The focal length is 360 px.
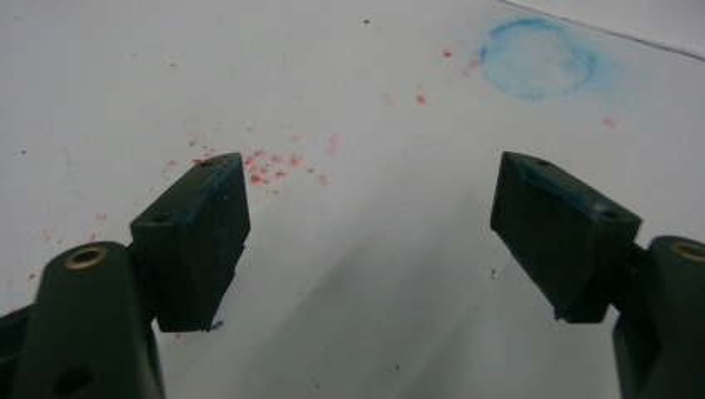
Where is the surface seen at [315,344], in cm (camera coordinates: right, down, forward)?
(-1.2, 4.6, 11.3)

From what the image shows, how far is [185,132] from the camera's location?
0.168m

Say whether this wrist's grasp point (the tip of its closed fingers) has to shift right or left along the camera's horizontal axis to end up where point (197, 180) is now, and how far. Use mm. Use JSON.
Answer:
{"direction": "left", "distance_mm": 43}

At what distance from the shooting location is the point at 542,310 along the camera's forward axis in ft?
0.353

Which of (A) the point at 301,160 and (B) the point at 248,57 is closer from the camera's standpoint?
(A) the point at 301,160

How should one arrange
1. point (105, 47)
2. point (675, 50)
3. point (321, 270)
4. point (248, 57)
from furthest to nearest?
1. point (105, 47)
2. point (248, 57)
3. point (675, 50)
4. point (321, 270)

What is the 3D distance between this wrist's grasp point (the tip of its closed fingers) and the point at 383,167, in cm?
3.5

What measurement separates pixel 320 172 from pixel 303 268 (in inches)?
1.57

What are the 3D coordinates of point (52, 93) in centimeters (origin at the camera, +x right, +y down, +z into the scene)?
(-16.7, -5.9, 20.0)

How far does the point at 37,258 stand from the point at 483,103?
193 mm

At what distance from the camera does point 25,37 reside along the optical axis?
0.235 m

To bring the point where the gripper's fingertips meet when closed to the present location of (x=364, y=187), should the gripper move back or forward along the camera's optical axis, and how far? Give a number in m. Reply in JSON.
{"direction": "forward", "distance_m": 0.031}

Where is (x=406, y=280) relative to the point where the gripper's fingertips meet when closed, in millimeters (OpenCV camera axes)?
(13, 31, 11)

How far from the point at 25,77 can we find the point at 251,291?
8.20 inches

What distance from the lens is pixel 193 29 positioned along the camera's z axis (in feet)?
0.680

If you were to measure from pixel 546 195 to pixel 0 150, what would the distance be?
246 mm

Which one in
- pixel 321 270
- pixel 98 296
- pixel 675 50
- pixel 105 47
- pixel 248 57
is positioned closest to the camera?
pixel 98 296

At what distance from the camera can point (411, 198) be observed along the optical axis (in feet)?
0.435

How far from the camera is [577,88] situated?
0.144 meters

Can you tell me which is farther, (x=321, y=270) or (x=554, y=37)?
(x=554, y=37)

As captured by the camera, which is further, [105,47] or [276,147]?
[105,47]

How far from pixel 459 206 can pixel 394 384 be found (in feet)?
0.203

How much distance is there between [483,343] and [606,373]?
32mm

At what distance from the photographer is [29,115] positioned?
0.635 feet

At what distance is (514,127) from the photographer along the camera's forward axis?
14.0 cm

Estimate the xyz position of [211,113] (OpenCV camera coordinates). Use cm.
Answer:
(-6.7, -4.1, 17.1)

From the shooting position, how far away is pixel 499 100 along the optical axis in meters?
0.147
